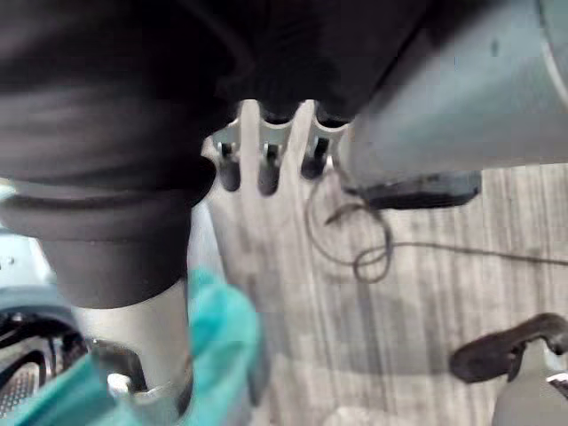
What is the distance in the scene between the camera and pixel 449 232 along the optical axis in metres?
0.489

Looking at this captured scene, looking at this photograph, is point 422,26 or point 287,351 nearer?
point 422,26

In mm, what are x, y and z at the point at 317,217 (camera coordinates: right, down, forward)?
(89, -11, 574)

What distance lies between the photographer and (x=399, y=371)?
20.94 inches

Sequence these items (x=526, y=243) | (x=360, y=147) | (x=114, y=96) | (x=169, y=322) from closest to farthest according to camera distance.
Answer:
(x=114, y=96), (x=169, y=322), (x=360, y=147), (x=526, y=243)

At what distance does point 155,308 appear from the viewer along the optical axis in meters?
0.059

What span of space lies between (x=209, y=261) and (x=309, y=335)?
10.85 inches

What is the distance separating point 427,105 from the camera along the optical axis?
0.083 meters

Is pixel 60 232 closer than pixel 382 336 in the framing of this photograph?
Yes

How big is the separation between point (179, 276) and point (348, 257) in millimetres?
525

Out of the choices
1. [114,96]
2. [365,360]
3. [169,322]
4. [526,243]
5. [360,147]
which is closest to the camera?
[114,96]

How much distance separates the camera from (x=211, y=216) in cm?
62.5

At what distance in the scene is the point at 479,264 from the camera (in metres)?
0.475

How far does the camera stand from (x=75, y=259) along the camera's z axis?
0.160ft

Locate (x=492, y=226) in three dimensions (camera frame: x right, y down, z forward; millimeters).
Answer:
(379, 6, 465)

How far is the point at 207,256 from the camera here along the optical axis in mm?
570

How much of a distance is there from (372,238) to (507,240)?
8.67 inches

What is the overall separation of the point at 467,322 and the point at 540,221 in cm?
21.1

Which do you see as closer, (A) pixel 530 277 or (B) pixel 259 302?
(A) pixel 530 277

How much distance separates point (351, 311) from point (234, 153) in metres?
0.490

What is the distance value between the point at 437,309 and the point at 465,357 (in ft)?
0.318

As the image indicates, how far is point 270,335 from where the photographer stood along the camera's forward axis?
638 millimetres

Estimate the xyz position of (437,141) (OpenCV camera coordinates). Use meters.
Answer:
(0.062, -0.031, 0.102)
